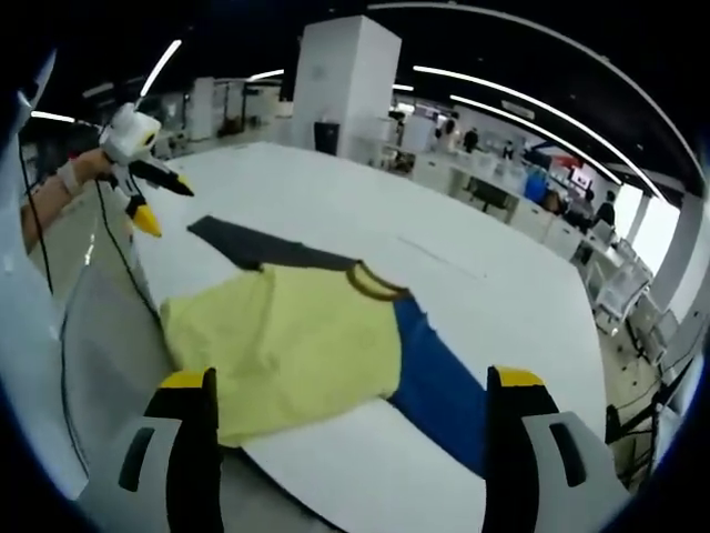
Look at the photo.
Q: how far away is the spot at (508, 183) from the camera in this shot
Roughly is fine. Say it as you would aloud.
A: one hundred eighty-seven centimetres
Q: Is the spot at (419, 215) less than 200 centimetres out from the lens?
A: yes
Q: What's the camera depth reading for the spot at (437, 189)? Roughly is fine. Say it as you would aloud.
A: two hundred thirty centimetres
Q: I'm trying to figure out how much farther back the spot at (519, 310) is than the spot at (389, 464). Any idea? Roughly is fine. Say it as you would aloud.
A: twenty-five centimetres
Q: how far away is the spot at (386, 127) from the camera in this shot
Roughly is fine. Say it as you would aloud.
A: two hundred thirty-eight centimetres
